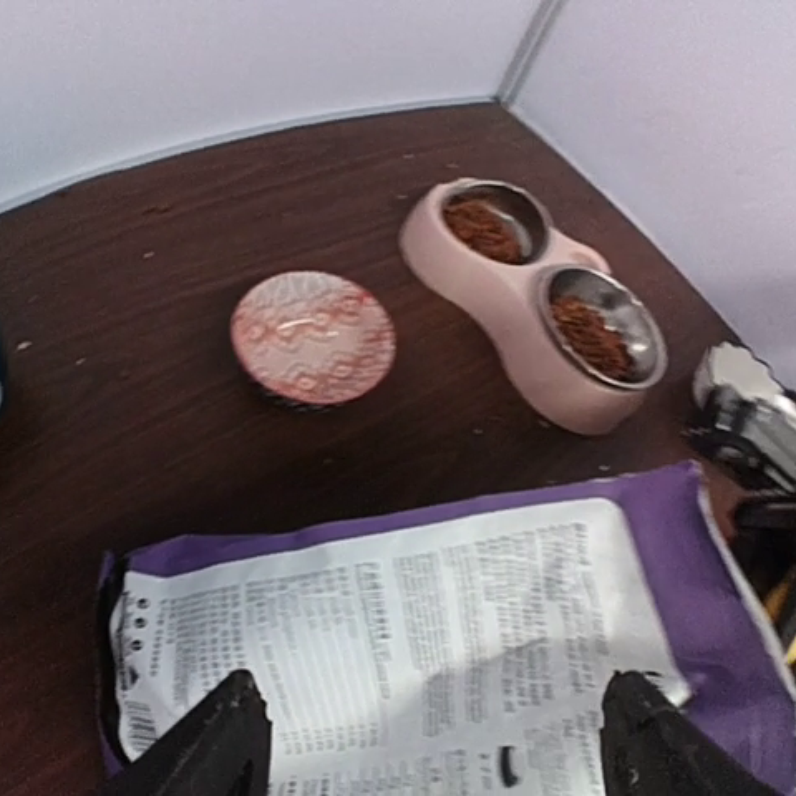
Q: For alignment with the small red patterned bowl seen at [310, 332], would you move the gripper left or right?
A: left
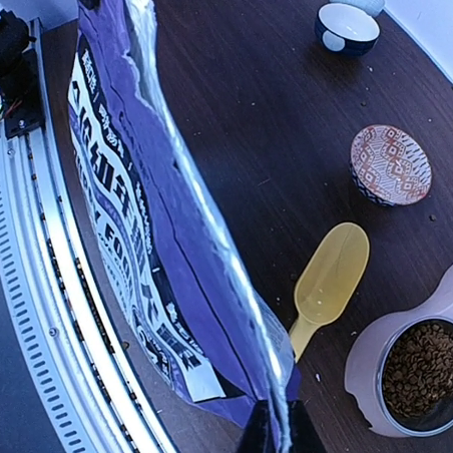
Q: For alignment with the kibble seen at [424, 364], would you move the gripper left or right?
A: right
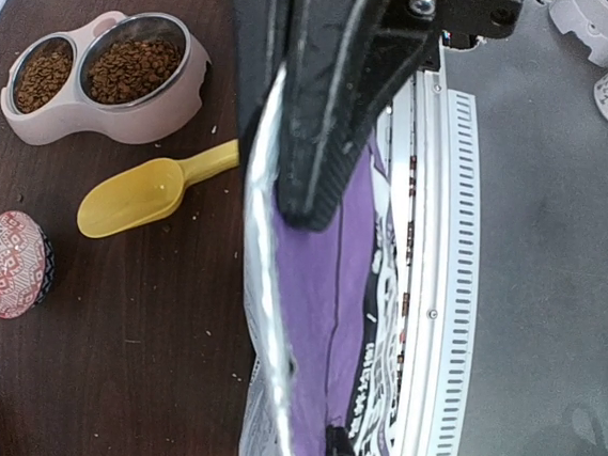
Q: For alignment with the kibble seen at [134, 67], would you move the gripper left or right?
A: left
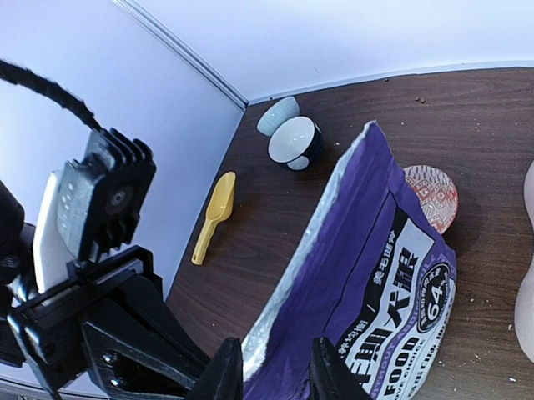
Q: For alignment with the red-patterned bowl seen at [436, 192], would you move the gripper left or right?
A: right
